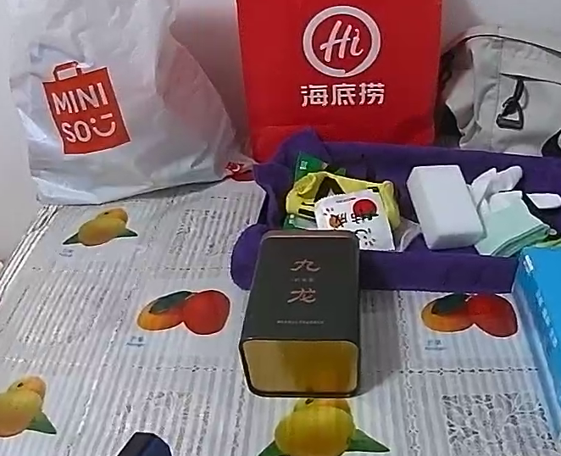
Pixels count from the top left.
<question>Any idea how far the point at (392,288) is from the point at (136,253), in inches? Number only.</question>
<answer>10.2</answer>
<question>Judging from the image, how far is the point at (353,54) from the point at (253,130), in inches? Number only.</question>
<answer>6.0</answer>
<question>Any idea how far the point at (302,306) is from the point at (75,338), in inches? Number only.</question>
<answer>8.6</answer>
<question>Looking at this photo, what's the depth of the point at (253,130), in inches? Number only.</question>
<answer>25.0</answer>
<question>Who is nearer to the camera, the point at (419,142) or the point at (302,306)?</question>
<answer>point at (302,306)</answer>
